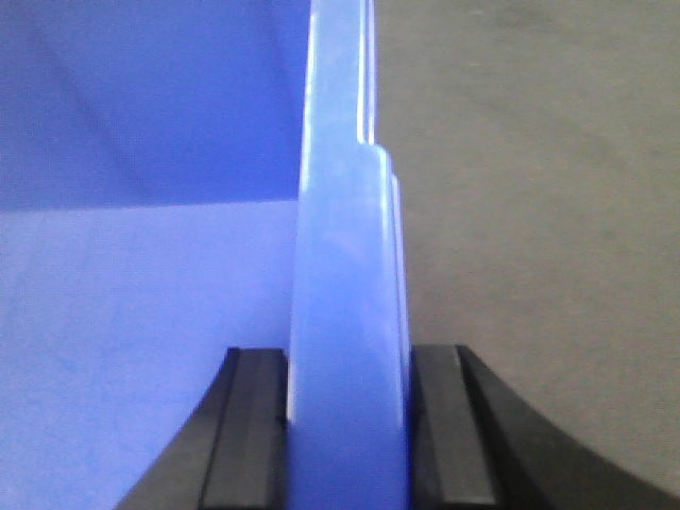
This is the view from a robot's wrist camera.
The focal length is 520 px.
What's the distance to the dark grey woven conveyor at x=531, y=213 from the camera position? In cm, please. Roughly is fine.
53

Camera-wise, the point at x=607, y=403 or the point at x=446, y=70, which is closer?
point at x=607, y=403

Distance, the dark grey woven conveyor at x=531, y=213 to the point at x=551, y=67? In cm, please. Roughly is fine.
26

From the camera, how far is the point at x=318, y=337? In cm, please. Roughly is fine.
9

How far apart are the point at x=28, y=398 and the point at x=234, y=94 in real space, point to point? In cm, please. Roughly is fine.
19

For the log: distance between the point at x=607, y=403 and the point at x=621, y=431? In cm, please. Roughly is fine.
2

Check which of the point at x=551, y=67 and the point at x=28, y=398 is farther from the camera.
point at x=551, y=67

